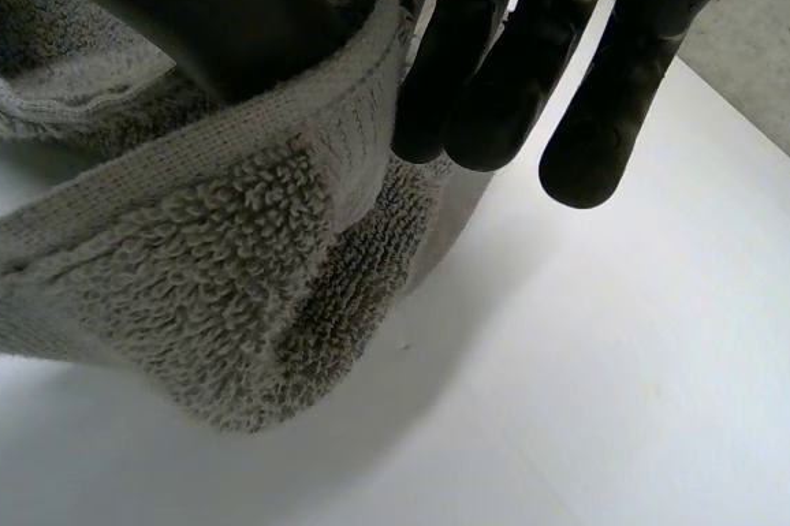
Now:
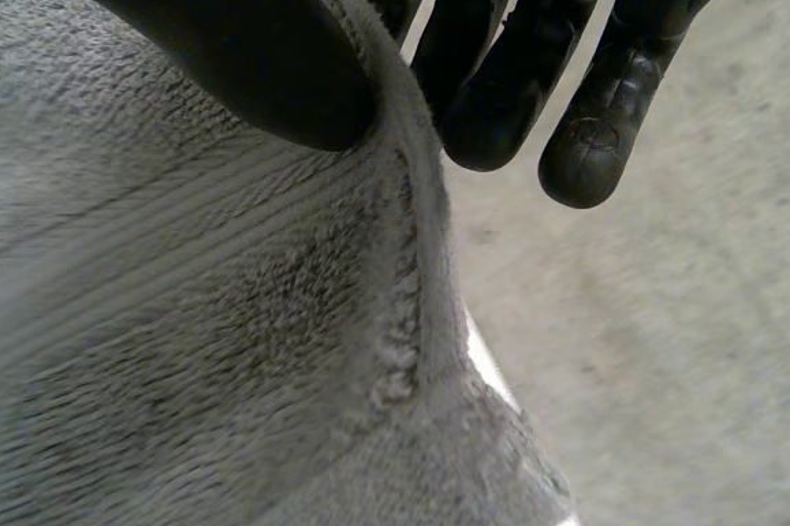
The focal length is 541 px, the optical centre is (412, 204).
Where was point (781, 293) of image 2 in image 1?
out of view
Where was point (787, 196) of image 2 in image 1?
out of view
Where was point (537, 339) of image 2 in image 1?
out of view
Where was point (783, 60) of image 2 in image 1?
out of view
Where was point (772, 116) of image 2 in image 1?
out of view
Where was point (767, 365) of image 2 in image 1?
out of view
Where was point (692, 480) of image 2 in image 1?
out of view
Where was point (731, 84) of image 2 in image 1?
out of view
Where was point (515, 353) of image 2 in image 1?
out of view
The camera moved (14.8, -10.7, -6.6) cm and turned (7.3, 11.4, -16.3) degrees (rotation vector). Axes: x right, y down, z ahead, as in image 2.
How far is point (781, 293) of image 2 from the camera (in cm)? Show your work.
In image 1: out of view, so can't triangulate
Depth by eye ≈ 53.7 cm
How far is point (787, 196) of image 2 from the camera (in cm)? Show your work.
In image 1: out of view, so can't triangulate
Depth by eye ≈ 53.1 cm
